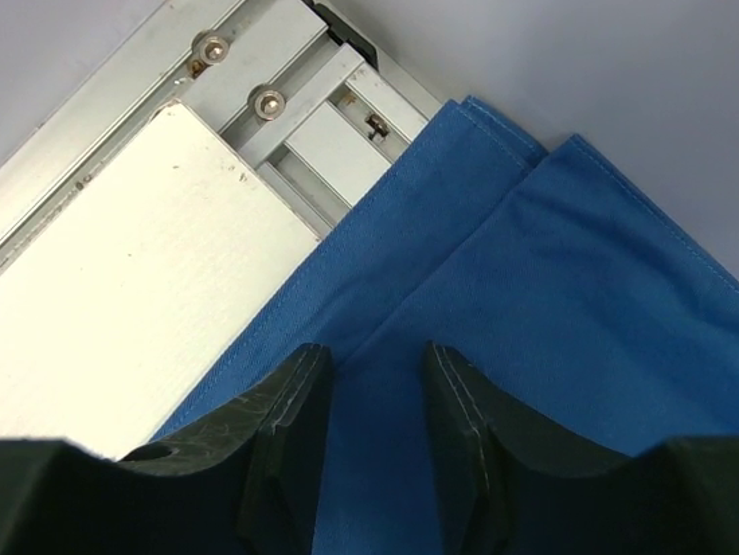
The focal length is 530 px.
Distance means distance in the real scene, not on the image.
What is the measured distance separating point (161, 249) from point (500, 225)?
0.10 meters

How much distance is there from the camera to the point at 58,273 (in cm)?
16.5

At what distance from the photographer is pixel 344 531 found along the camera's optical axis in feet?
0.48

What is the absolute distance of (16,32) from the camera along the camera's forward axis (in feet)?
0.53

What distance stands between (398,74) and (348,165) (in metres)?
0.04

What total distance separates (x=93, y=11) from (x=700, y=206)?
0.19 meters

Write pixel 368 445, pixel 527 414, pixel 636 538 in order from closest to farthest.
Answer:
pixel 636 538 → pixel 527 414 → pixel 368 445

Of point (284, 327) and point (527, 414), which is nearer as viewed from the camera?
point (527, 414)

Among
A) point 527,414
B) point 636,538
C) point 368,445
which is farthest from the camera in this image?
point 368,445

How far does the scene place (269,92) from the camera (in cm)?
17.9

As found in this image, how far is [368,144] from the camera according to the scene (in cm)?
17.5

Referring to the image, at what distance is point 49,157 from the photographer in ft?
0.60

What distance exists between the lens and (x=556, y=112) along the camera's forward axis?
143mm

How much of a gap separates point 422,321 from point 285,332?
4.0 cm

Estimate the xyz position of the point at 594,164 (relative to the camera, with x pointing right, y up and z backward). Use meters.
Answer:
(0.065, 0.033, -0.152)

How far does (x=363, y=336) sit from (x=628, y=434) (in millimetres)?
81

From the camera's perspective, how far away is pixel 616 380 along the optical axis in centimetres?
15.1

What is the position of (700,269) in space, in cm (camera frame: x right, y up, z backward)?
(9.5, 0.2, -14.9)

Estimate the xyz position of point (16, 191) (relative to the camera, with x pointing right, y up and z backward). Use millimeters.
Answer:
(-121, 29, -182)

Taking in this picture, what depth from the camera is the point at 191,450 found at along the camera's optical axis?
0.07m

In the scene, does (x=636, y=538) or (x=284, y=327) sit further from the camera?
(x=284, y=327)

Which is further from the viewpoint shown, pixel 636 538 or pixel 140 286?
pixel 140 286
